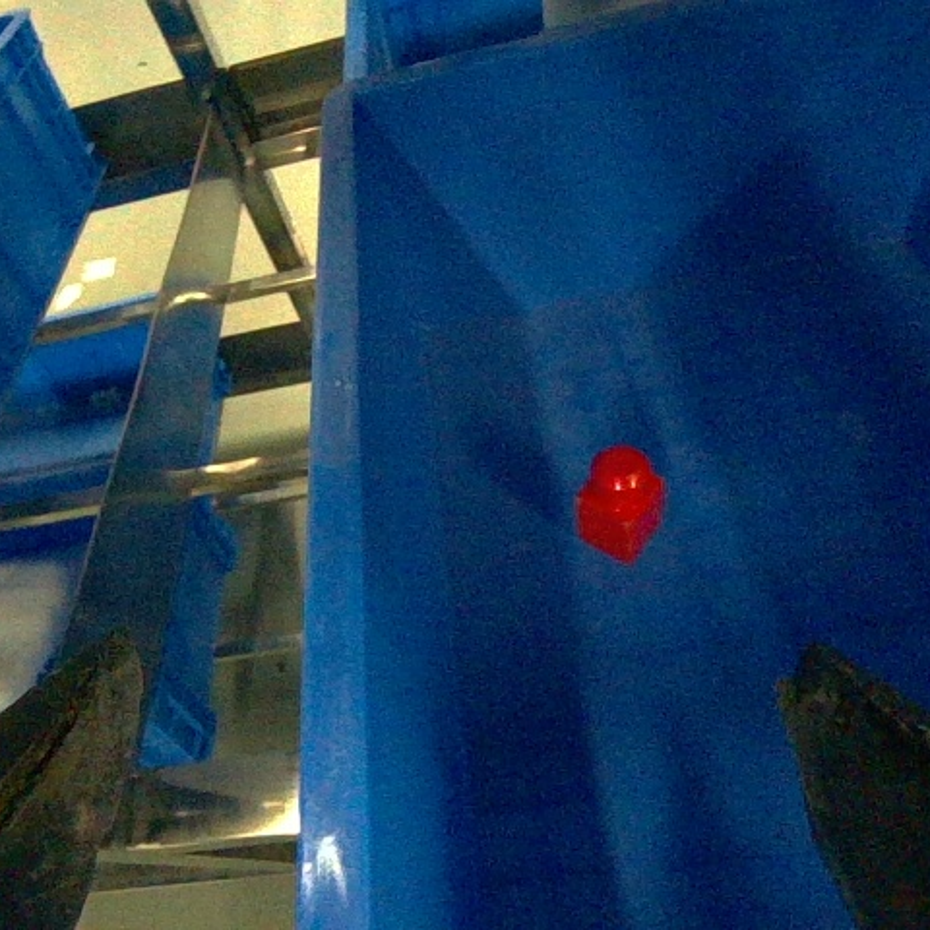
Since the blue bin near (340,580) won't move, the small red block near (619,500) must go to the left in the image to meet it.
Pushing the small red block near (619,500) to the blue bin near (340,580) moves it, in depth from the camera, closer
